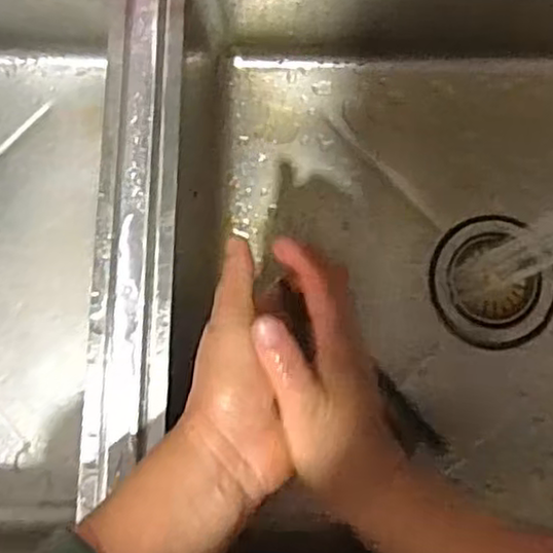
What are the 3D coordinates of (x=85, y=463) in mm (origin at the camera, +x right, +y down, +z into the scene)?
(-114, 109, 459)

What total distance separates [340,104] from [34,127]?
0.280 metres

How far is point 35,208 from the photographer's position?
0.643 metres

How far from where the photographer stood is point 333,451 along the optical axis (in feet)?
1.324

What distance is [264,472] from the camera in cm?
40.2

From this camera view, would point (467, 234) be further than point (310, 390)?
Yes

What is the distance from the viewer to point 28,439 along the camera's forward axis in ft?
2.113

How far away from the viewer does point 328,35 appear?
0.547 m

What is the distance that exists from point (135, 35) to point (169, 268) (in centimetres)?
15.5

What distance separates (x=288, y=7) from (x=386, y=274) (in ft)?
0.820

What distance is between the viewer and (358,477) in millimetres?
409

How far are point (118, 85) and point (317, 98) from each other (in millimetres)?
221

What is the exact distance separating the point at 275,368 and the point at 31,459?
0.335 meters

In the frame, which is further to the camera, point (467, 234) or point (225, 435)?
point (467, 234)

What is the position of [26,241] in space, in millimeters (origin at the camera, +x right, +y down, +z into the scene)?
(-222, -35, 645)

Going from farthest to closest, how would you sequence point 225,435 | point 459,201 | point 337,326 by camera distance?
point 459,201 → point 337,326 → point 225,435

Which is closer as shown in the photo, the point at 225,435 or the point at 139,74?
the point at 225,435

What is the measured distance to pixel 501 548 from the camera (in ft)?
1.247

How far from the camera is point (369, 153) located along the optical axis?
62.3 cm

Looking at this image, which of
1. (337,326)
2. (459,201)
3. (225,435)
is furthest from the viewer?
(459,201)

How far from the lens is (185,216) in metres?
0.561

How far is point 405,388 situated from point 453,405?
0.044 metres

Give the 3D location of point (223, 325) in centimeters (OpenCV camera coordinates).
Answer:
(-2.9, 2.5, 40.4)
